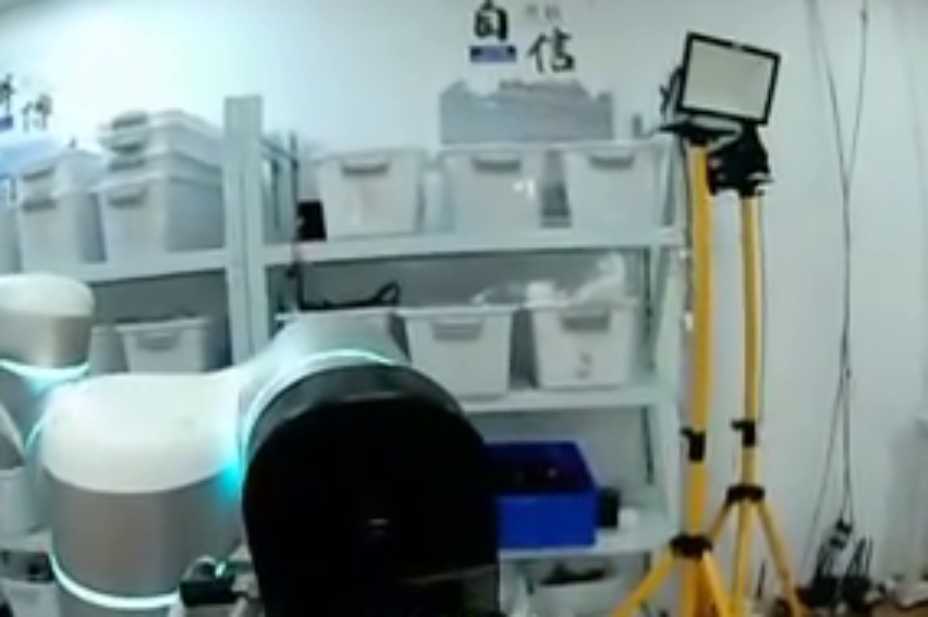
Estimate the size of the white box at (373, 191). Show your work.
Physical size: about 25.7 cm
Opposite edges: (323, 194), (421, 190)
Apparent size = sqrt((421 - 323)^2 + (194 - 190)^2) = 98 px
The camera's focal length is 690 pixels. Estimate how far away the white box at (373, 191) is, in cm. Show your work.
Depth = focal length * physical size / apparent size = 690 * 25.7 / 98 = 180.9 cm
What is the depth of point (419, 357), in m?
1.73
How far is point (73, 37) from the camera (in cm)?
220.0
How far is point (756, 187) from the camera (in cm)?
177.1
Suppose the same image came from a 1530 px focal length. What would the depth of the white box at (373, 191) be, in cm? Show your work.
Depth = focal length * physical size / apparent size = 1530 * 25.7 / 98 = 401.2 cm
